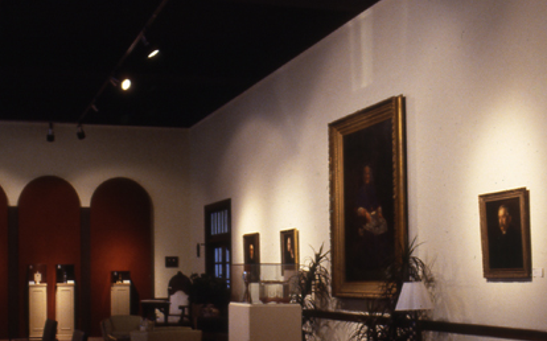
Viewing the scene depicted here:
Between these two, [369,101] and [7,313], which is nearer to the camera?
[369,101]

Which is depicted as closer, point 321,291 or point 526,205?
point 526,205

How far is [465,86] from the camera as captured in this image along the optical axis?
8266 mm

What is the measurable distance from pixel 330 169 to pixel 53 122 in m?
8.67

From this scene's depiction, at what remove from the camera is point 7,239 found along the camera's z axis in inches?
649

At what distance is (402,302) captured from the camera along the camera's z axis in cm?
786

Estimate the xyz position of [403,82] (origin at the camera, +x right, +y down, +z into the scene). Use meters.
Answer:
(1.56, -1.05, 9.38)

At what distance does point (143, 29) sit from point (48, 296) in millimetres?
8653

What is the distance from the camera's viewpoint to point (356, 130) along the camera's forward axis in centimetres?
1032

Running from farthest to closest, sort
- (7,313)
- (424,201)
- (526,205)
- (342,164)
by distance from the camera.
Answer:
(7,313) → (342,164) → (424,201) → (526,205)

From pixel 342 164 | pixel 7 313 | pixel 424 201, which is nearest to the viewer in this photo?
pixel 424 201

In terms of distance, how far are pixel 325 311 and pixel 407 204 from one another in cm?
250

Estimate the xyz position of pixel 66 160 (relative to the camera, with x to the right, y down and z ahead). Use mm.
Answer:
(-4785, -235, 17212)

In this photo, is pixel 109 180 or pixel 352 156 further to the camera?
pixel 109 180

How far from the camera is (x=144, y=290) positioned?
1757 centimetres

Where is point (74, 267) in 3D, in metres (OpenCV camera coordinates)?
(-4.54, 2.21, 16.85)

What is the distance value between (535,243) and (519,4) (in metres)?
2.28

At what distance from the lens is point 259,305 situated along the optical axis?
32.2 ft

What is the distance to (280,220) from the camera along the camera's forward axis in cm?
1278

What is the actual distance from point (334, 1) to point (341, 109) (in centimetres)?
155

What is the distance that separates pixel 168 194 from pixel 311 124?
23.2ft

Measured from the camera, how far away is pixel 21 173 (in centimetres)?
1677

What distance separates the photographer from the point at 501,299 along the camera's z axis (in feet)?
24.8
